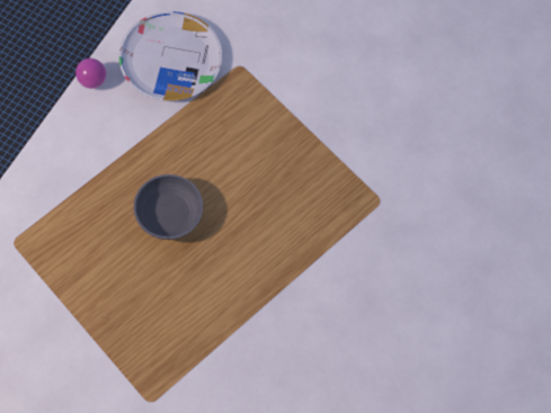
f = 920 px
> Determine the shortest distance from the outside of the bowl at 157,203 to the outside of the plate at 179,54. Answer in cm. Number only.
11.2
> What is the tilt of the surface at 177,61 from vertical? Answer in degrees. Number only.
90
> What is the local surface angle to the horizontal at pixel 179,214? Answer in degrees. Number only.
0
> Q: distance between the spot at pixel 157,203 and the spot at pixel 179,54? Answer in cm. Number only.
21.7
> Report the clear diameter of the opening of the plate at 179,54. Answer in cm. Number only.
13.1
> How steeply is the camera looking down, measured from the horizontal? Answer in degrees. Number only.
68
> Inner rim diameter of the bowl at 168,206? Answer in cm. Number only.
7.9
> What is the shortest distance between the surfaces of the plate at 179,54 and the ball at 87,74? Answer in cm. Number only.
2.0
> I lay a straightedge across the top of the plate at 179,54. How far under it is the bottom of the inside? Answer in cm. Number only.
1.0
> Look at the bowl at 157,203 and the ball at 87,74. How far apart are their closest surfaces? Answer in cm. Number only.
15.4
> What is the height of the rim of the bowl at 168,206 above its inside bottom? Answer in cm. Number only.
2.3
